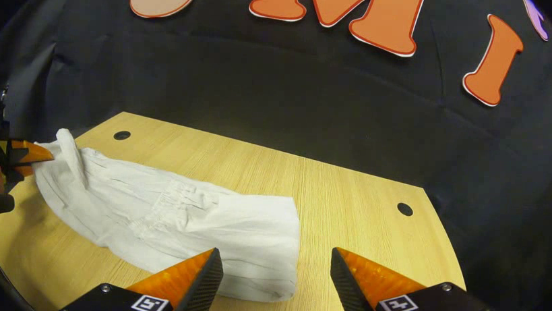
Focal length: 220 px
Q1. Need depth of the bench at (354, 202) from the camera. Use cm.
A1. That's 51.7 cm.

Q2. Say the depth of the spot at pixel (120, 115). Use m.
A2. Approximately 0.684 m.

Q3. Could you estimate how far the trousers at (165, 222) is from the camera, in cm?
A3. 30.4 cm, roughly.

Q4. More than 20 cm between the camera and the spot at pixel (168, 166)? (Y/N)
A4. Y

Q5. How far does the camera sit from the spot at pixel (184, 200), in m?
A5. That's 0.349 m.

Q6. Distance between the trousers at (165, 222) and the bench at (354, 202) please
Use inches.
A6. Roughly 17.2 in.

